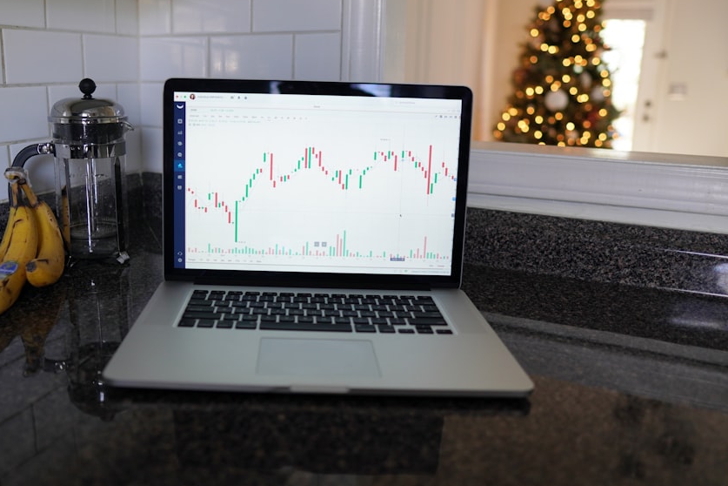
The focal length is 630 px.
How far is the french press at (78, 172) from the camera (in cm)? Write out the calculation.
Endpoints: (85, 78), (85, 259)
Real size ≈ 27.3 cm
Apparent size = 259 - 78 = 181 px
Distance = focal length · real size / apparent size = 630 · 27.3 / 181 = 95.0 cm
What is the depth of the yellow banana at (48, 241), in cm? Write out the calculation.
Endpoints: (30, 186), (34, 286)
Real size ≈ 13.6 cm
Apparent size = √((34 - 30)² + (286 - 186)²) = 100 px
Distance = focal length · real size / apparent size = 630 · 13.6 / 100 = 85.7 cm
